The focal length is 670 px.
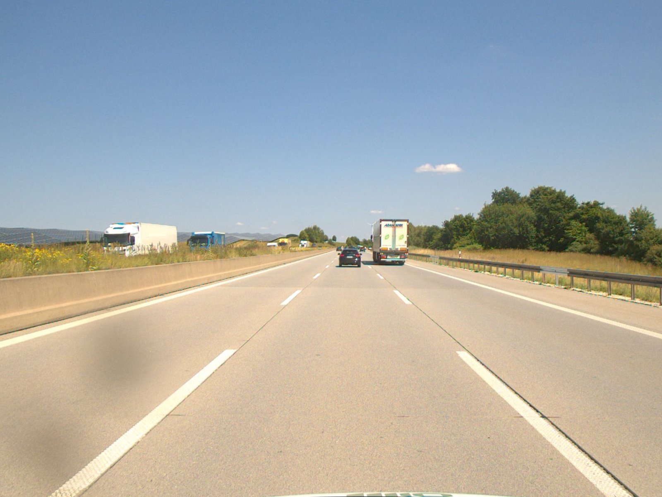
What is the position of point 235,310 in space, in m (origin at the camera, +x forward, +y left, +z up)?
(16.65, 2.36, -1.47)

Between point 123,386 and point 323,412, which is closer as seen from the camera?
point 323,412

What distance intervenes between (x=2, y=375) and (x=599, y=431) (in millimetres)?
6894

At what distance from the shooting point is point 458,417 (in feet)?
20.0

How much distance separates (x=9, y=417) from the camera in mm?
6298

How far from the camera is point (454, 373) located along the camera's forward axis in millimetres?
8339

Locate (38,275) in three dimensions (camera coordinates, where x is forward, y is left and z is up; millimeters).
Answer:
(14298, 6114, -533)

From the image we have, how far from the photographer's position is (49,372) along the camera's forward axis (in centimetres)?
842

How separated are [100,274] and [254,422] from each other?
1174 centimetres

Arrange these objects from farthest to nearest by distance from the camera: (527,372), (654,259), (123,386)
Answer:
1. (654,259)
2. (527,372)
3. (123,386)

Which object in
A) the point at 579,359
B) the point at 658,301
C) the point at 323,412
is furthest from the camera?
the point at 658,301

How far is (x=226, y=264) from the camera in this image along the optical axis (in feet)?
109

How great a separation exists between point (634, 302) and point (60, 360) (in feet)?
52.9

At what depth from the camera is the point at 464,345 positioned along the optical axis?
35.1 ft

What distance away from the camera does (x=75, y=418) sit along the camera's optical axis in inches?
242

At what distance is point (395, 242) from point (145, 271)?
40843mm

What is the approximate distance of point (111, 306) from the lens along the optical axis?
1694 cm

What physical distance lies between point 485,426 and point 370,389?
1841 mm

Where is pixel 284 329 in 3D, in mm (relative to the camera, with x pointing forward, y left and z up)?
(12791, 885, -1474)

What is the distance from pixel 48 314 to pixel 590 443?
11290mm

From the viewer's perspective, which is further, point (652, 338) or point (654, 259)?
point (654, 259)

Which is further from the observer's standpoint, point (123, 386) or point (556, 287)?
point (556, 287)

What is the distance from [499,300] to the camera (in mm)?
20180
